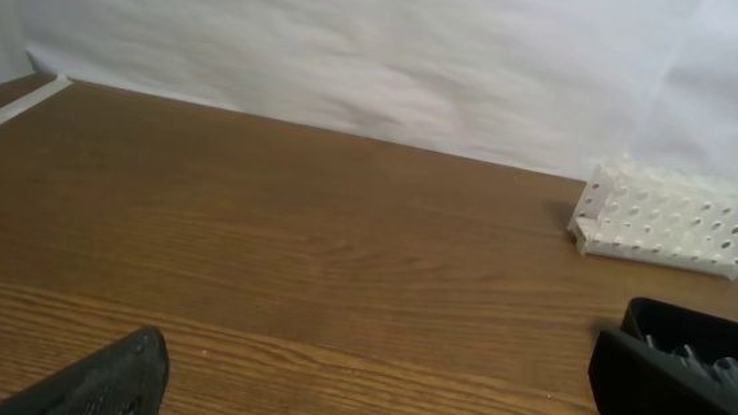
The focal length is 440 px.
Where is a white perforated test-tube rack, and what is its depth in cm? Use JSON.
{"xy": [658, 215], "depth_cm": 44.0}
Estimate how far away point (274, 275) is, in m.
0.362
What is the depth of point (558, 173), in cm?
63.1
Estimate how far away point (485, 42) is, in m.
0.559
